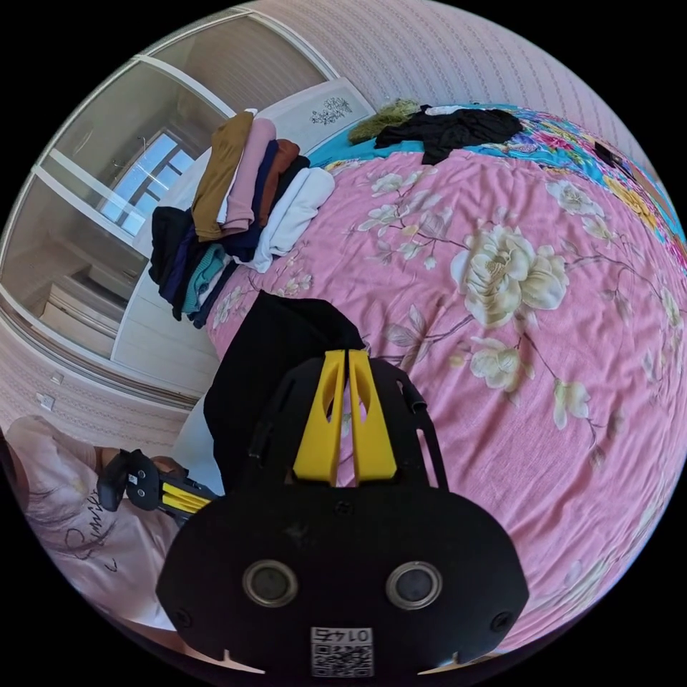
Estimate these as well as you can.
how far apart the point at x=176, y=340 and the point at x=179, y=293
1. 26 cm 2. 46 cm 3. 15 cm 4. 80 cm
4
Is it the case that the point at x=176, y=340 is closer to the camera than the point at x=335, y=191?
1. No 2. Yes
1
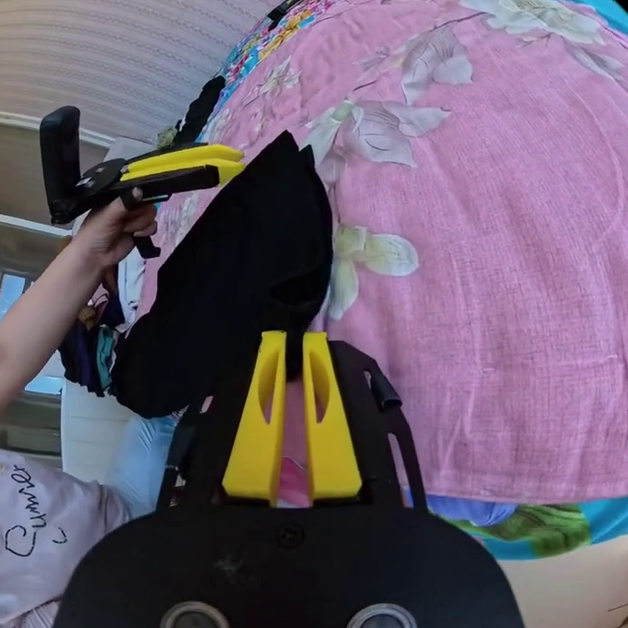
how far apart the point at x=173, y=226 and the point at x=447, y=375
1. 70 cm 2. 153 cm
1
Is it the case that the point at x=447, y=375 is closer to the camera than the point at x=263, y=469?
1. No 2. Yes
1
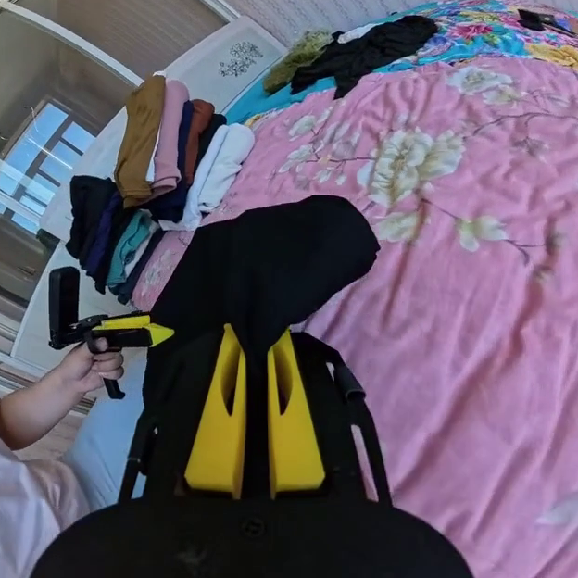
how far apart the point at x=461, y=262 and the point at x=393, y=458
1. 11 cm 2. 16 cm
2
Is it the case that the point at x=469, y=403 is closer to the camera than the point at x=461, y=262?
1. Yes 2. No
1
